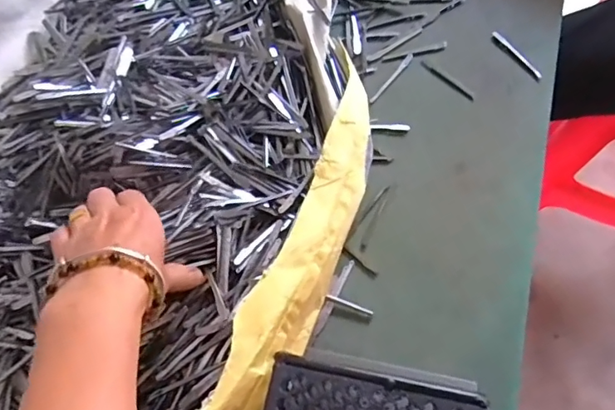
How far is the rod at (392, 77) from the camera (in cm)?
50.0
